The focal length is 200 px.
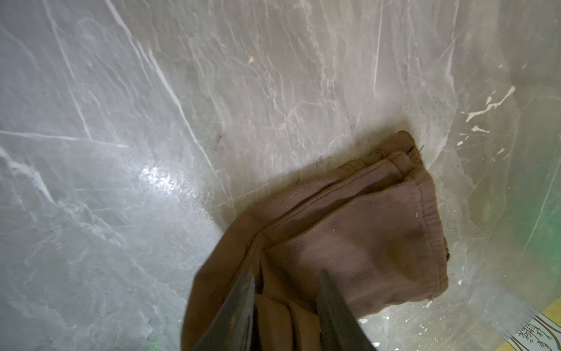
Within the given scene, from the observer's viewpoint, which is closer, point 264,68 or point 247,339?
point 247,339

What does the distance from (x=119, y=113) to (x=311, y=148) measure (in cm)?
13.5

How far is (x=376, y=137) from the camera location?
0.172 meters

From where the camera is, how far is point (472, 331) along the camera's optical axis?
0.444 meters

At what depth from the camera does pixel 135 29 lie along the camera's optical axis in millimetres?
113

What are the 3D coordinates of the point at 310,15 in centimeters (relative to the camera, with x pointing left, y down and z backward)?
(-1.8, -9.5, -12.9)

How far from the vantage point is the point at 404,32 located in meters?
0.145

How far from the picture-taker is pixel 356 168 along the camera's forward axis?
0.174 metres

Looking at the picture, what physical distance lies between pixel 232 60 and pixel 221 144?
54mm

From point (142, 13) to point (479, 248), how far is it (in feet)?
1.443

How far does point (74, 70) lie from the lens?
0.114 meters

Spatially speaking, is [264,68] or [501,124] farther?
[501,124]

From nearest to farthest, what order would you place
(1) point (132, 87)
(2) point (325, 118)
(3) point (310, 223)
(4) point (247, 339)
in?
(4) point (247, 339) → (1) point (132, 87) → (2) point (325, 118) → (3) point (310, 223)

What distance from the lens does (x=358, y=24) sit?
0.448 ft

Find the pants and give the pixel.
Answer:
[349, 228]

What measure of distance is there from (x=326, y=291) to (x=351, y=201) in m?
0.110

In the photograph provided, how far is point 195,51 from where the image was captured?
0.401 feet

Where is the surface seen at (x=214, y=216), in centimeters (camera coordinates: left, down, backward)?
(5.8, 3.7, -16.7)
